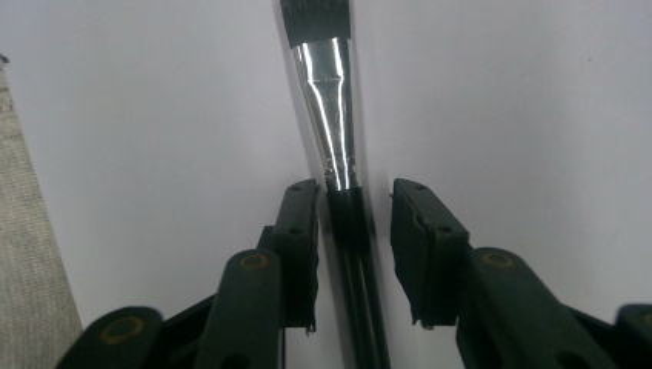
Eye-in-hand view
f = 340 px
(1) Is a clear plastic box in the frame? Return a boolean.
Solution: false
(2) Where along the depth axis is point x=283, y=171, counting from the camera?
Solution: approx. 11.4 cm
(3) What's the range from the camera to the handle?
Solution: approx. 9.5 cm
(4) Estimate the distance between the camera and point x=542, y=180.
Solution: approx. 11.1 cm
(5) Locate a shiny metal ferrule with one point.
Solution: x=331, y=99
